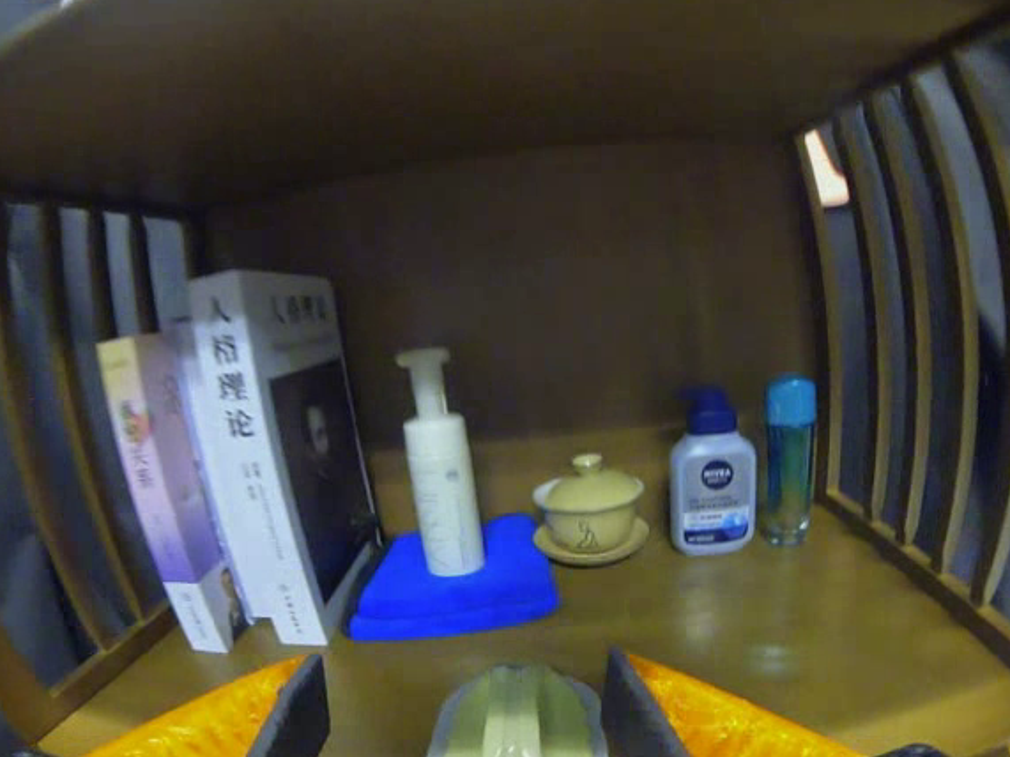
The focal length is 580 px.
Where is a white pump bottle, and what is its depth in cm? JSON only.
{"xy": [441, 469], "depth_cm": 39.0}
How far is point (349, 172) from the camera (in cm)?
42.4
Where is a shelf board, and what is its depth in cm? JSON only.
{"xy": [444, 25], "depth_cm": 19.5}
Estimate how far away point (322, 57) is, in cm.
21.1
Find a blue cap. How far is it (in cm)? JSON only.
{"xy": [711, 412], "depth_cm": 37.9}
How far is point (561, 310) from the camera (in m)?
0.459
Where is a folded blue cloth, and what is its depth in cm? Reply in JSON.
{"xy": [462, 596], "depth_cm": 35.4}
